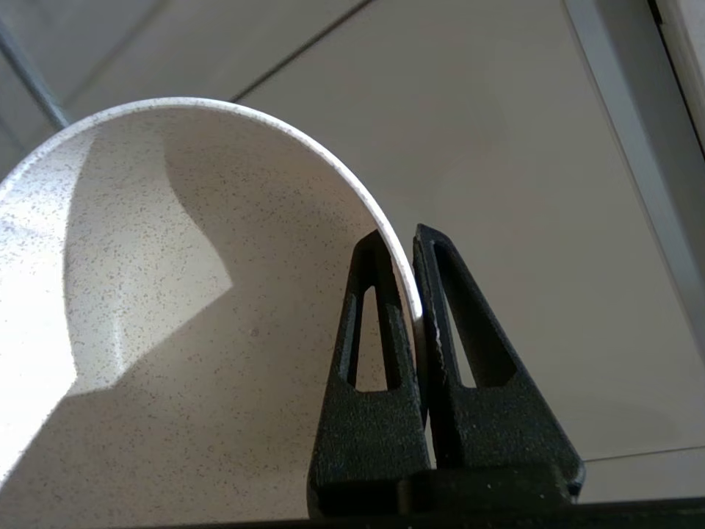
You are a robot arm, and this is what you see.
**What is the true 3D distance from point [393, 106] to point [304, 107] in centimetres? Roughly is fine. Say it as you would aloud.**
Five centimetres

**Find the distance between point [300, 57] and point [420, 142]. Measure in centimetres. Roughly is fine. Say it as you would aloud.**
Eight centimetres

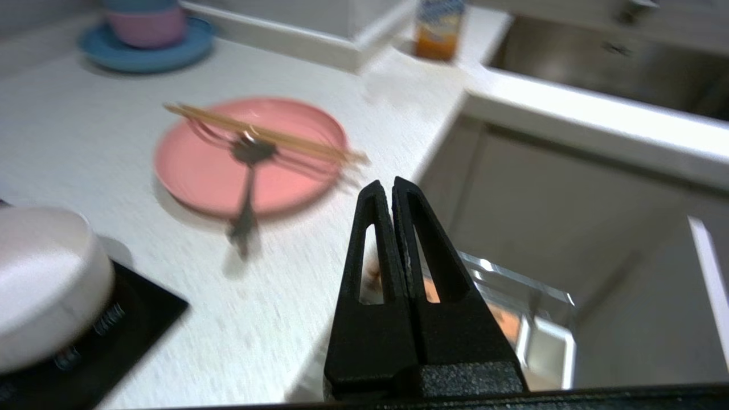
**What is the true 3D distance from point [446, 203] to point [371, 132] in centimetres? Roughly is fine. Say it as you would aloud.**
Thirty-four centimetres

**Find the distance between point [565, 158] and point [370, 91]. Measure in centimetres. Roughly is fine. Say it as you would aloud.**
Thirty-three centimetres

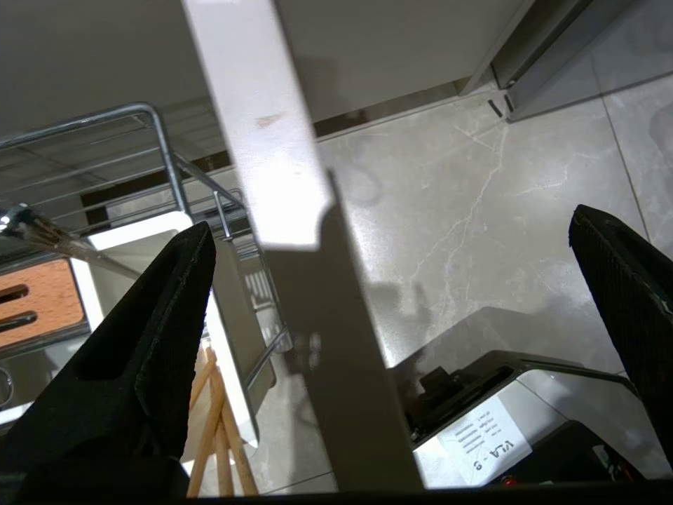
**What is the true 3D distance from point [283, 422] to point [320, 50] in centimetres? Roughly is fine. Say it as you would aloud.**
Sixty-five centimetres

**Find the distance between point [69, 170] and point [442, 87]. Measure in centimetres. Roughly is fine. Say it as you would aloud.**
Sixty-four centimetres

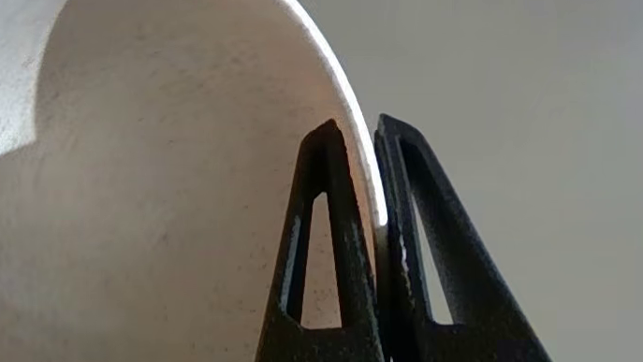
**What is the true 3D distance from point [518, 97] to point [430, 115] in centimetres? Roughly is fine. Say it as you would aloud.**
Four centimetres

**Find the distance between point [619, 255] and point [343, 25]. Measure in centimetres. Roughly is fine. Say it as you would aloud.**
Fifteen centimetres

